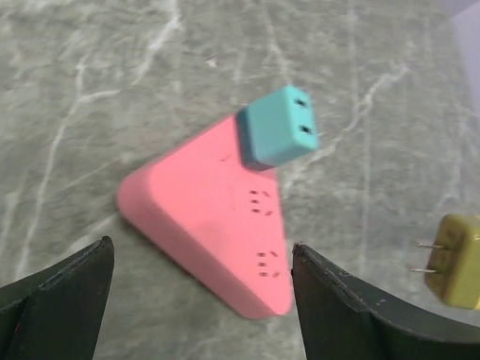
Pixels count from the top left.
1. For a two-finger grasp, how wide is the teal plug seen at (276, 126)?
(A) 1.9 inches
(B) 3.6 inches
(C) 0.6 inches
(D) 1.0 inches
A
2. Measure the straight-line distance from the yellow plug seen at (471, 274) to the pink socket block seen at (211, 211).
(A) 2.8 inches
(B) 5.1 inches
B
